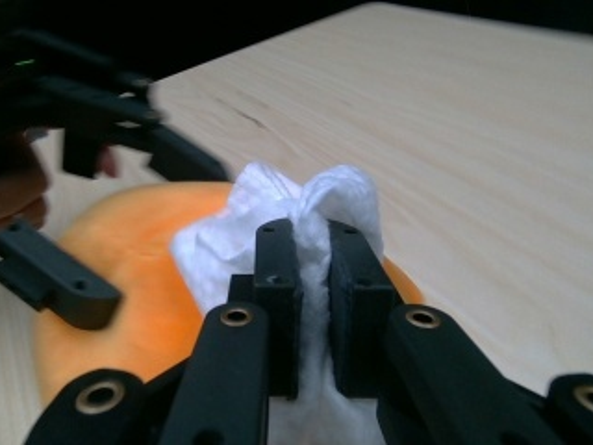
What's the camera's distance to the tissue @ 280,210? Roughly 9.7 cm
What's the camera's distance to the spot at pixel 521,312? Roughly 20.5 cm
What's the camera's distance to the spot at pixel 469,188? Roughly 27.9 cm
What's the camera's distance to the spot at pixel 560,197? Roughly 26.3 cm
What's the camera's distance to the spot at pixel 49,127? Roughly 15.9 cm
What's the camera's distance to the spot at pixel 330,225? Roughly 9.7 cm
